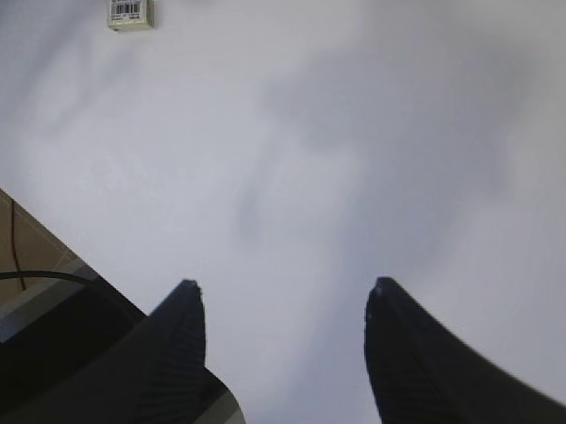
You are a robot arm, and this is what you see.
**How far back from the lens is the eraser at column 130, row 11? (in mm) Use a full sentence.**
Measured from the camera, the eraser at column 130, row 11 is 343 mm away.

**For this image, is the surface at column 249, row 16 less than 100 mm away from the camera? Answer yes or no.**
no

**How far is the eraser at column 130, row 11 from the surface at column 249, row 16? (in mm) Use a full sentence.**
As the crow flies, the eraser at column 130, row 11 to the surface at column 249, row 16 is 89 mm.

**Do you think the surface at column 126, row 145 or the surface at column 62, row 316 is closer to the camera? Use a full sentence.**
Of the surface at column 126, row 145 and the surface at column 62, row 316, nearest the camera position is the surface at column 126, row 145.

**Give me the range from the camera to the surface at column 322, row 203. (in mm) Use a full sentence.**
Seen from the camera, the surface at column 322, row 203 lies at a depth of 328 mm.

**What's the depth of the surface at column 443, row 380 in this frame? (in mm) Use a full sentence.**
The surface at column 443, row 380 has a depth from the camera of 74 mm.

**The surface at column 291, row 139 or the surface at column 40, row 331: which one is farther away from the camera? Use a full sentence.**
Ranking the surface at column 291, row 139 and the surface at column 40, row 331 by depth, the farther comes out as the surface at column 40, row 331.

